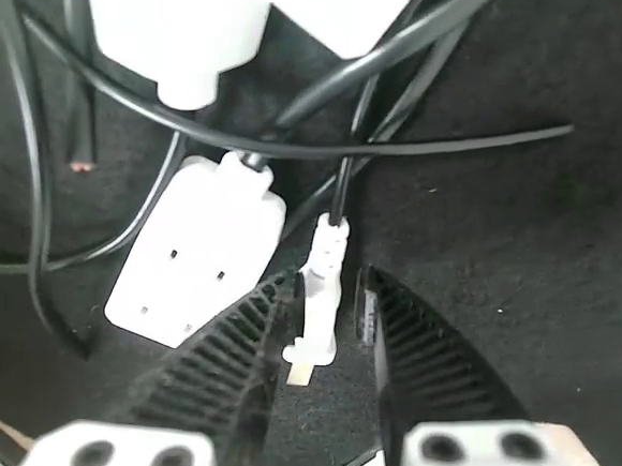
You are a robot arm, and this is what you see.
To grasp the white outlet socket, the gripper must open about 1.2 inches.
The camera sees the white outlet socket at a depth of 4.5 inches.
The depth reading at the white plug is 4.7 inches.
